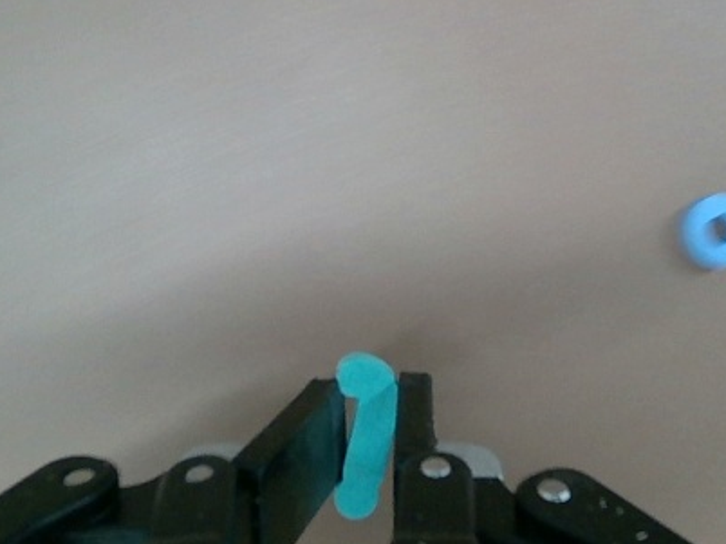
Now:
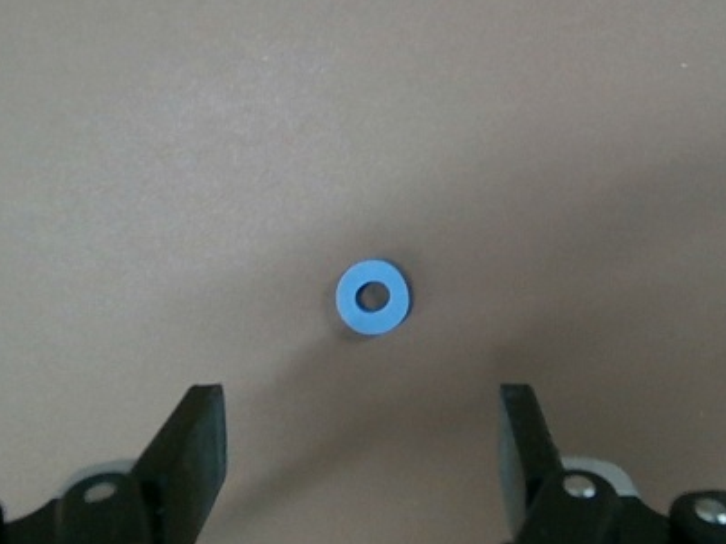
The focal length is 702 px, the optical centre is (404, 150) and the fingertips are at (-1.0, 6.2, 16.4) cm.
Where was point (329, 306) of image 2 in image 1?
[674, 236]
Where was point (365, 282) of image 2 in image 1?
[718, 213]
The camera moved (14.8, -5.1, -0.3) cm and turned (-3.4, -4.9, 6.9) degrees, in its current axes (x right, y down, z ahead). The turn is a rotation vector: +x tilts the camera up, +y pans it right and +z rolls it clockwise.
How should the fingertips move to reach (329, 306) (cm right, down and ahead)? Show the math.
Same point in image 1: (674, 236)
Lens distortion: small
Corrected for the turn = (674, 236) rotated by (3.4, 4.9, -6.9) degrees = (750, 159)
Parallax in x = 750 - 329 = 421 px
Pixels from centre = 750 - 404 = 346 px
Depth = (focal length * move right - pixels from centre * move ahead) / parallax = (702 * 14.8 - 346 * (-0.3)) / 421 = (10389.6 - (-103.8)) / 421 = 10493.4 / 421 = 24.9 cm
Right of the camera = (x - centre x) * depth / focal length = (329 - 404) * 24.9 / 702 = -2.7 cm
Down from the camera = (y - centre y) * depth / focal length = (306 - 150) * 24.9 / 702 = 5.5 cm
Offset = (right, down, depth) - fingertips = (-2.7, 5.5, 24.9) - (-1.0, 6.2, 16.4) = (-1.7, -0.7, 8.5) cm
Between the fingers? no
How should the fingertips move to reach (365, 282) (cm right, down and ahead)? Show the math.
Same point in image 1: (718, 213)
Lens distortion: small
Corrected for the turn = (718, 213) rotated by (3.4, 4.9, -6.9) degrees = (795, 130)
Parallax in x = 795 - 365 = 430 px
Pixels from centre = 795 - 404 = 391 px
Depth = (focal length * move right - pixels from centre * move ahead) / parallax = (702 * 14.8 - 391 * (-0.3)) / 430 = (10389.6 - (-117.3)) / 430 = 10506.9 / 430 = 24.4 cm
Right of the camera = (x - centre x) * depth / focal length = (365 - 404) * 24.4 / 702 = -1.4 cm
Down from the camera = (y - centre y) * depth / focal length = (282 - 150) * 24.4 / 702 = 4.6 cm
Offset = (right, down, depth) - fingertips = (-1.4, 4.6, 24.4) - (-1.0, 6.2, 16.4) = (-0.4, -1.6, 8.0) cm
Between the fingers? no
